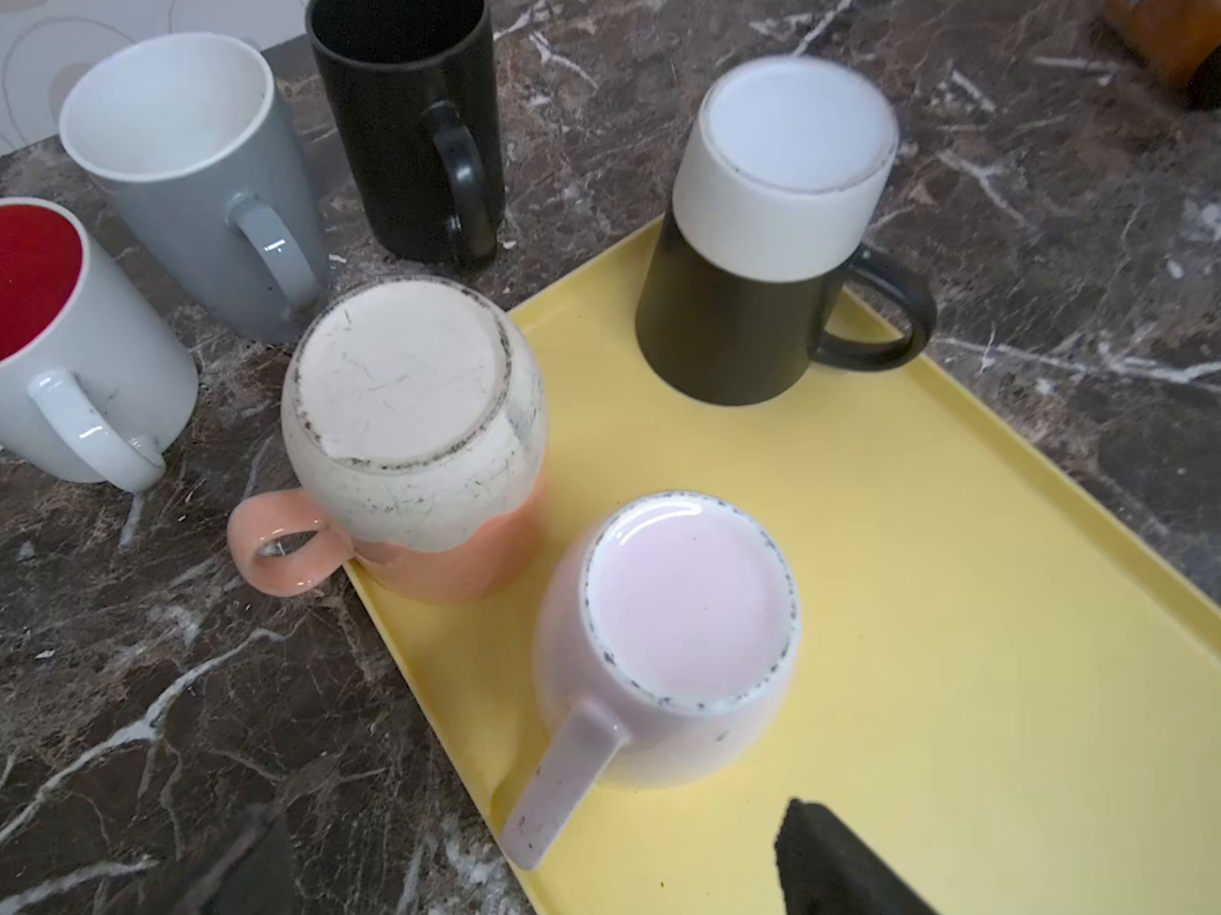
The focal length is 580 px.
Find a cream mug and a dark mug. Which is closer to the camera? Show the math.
Cream mug: at (414, 388), depth ≈ 17.7 cm
Dark mug: at (402, 46), depth ≈ 28.7 cm
Depths: 17.7 < 28.7
Closer: cream mug
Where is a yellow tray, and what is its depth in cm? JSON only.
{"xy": [1101, 777], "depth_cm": 21.4}
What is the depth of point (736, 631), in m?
0.137
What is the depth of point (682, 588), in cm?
14.2
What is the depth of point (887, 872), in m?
0.076
